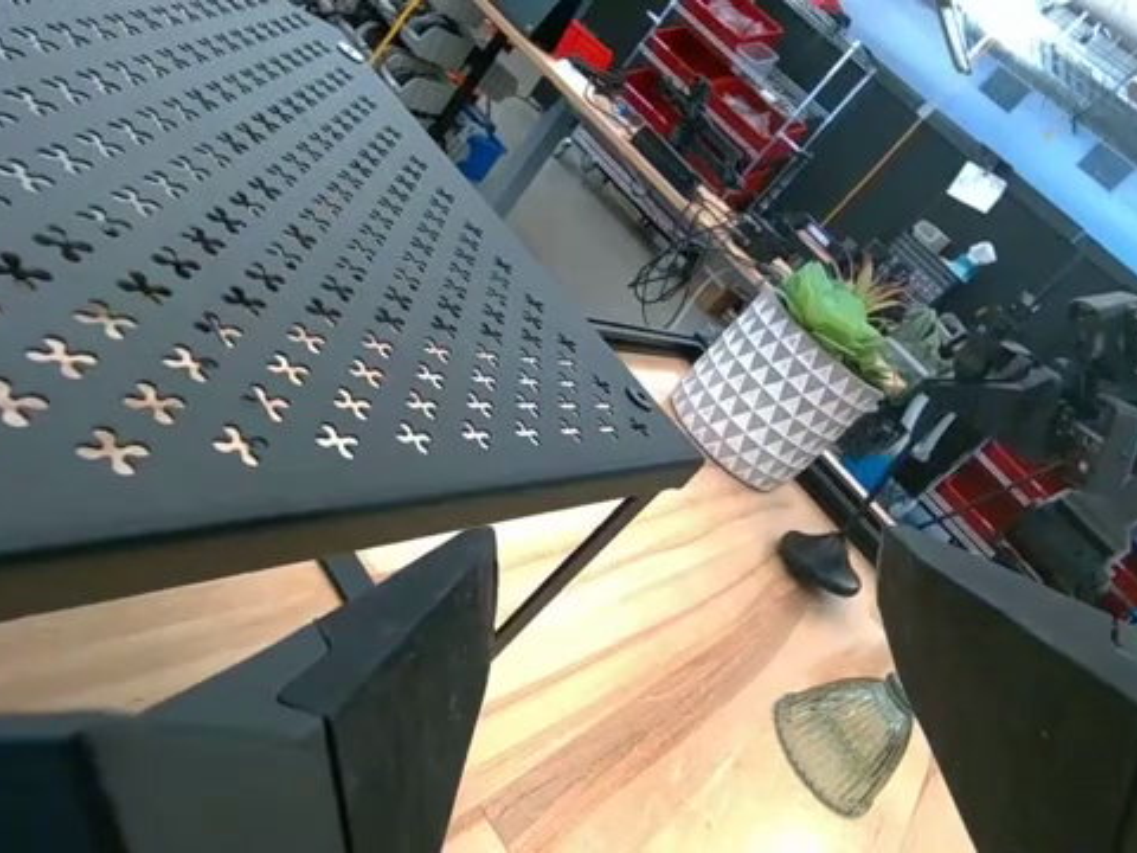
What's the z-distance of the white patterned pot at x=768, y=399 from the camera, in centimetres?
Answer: 60.3 centimetres
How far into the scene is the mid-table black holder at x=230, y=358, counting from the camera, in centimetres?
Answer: 11.4 centimetres
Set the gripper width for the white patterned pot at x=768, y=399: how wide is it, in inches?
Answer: 4.9 inches
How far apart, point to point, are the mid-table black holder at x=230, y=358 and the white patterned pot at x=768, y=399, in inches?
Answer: 20.4 inches
